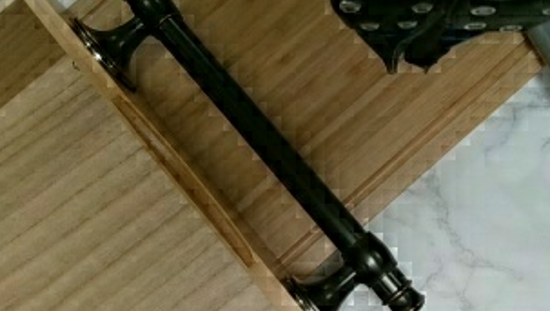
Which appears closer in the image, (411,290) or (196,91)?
(411,290)

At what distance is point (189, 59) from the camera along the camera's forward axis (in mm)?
390

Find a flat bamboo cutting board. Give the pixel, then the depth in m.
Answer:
[412,93], 0.429 m

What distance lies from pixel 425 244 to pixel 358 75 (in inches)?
5.52

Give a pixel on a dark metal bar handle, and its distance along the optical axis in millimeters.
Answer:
[262, 142], 375 millimeters

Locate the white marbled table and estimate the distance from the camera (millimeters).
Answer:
(521, 230), 420 millimeters

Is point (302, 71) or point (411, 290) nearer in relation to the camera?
point (411, 290)

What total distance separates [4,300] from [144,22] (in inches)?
9.20

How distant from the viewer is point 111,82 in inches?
14.29

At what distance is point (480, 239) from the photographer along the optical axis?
42.1 centimetres

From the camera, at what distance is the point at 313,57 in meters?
0.441

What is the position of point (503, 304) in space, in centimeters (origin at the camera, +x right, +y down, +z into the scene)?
(17.1, 11.2, 41.3)

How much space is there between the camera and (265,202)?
42.9 cm

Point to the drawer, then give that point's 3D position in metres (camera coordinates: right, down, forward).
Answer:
[68,257], at (-0.156, 0.077, 0.430)

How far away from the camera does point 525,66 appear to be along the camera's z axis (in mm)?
425

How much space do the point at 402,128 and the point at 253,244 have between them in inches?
6.05

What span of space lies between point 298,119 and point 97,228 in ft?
0.573

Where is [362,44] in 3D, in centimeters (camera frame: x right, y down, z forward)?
(6.8, -8.7, 43.9)

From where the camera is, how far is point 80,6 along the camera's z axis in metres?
0.469

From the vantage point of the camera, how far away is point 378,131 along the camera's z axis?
42.8 cm
